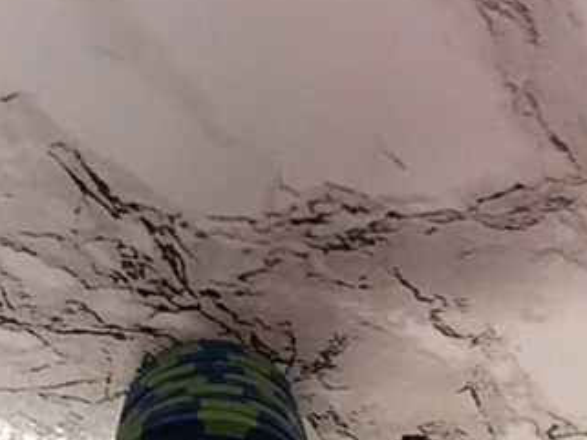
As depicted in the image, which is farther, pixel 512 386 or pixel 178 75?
pixel 512 386

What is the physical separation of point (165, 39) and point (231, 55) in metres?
0.014

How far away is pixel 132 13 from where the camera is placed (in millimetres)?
123

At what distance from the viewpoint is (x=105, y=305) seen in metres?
0.135

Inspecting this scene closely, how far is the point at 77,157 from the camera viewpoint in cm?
12.7

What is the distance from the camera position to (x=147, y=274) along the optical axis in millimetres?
135

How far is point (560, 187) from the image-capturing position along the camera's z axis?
14.5 centimetres

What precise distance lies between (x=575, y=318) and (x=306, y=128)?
8.7 centimetres

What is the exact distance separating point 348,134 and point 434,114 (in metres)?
0.020

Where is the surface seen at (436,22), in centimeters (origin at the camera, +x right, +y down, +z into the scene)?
(3.2, -4.3, 13.3)

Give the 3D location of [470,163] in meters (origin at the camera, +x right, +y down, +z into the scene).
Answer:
(0.041, -0.012, 0.140)

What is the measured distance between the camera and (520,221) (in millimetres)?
145

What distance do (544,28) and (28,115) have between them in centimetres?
11.9

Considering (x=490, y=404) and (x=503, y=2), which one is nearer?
(x=503, y=2)

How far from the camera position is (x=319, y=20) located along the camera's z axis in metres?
0.129

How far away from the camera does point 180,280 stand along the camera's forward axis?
13.6 cm

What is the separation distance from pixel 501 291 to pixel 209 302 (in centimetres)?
7.0

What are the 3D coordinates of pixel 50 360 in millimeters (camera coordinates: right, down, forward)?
(-55, 33, 136)

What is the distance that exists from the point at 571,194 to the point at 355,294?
59 mm

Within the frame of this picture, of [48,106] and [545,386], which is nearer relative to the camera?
[48,106]

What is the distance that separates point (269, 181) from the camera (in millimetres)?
134
